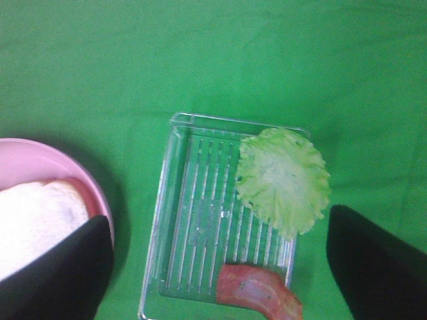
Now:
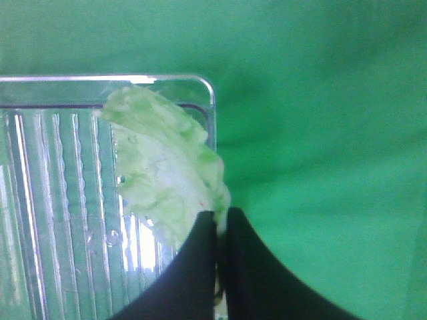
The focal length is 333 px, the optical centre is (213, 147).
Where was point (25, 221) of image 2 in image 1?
[177, 195]
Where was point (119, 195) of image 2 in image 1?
[235, 188]
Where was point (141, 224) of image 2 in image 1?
[244, 206]
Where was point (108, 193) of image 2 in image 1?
[229, 186]
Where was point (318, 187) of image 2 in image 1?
[346, 200]
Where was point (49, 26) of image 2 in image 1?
[219, 95]
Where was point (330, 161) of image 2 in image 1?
[353, 187]
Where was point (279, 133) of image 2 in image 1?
[328, 167]
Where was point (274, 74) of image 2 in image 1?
[329, 137]
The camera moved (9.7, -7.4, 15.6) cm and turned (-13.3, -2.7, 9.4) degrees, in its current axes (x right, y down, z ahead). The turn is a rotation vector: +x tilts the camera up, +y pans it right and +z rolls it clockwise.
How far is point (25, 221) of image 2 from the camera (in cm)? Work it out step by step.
Match in image 1: (177, 195)
Lens distortion: small
Without the rotation = (177, 195) rotated by (13.3, 2.7, -9.4) degrees = (195, 121)
Shift in x = 195 - 25 = 170 px
Pixels from centre = 195 - 213 = -18 px
Depth = (focal length * move right - pixels from centre * move ahead) / shift = (333 * 9.7 - (-18) * 15.6) / 170 = (3230.1 - (-280.8)) / 170 = 3510.9 / 170 = 20.7 cm
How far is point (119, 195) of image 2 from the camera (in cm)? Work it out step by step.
Match in image 1: (235, 188)
Lens distortion: small
Without the rotation = (235, 188) rotated by (13.3, 2.7, -9.4) degrees = (251, 105)
Shift in x = 251 - 119 = 132 px
Pixels from centre = 251 - 213 = 38 px
Depth = (focal length * move right - pixels from centre * move ahead) / shift = (333 * 9.7 - 38 * 15.6) / 132 = (3230.1 - 592.8) / 132 = 2637.3 / 132 = 20.0 cm
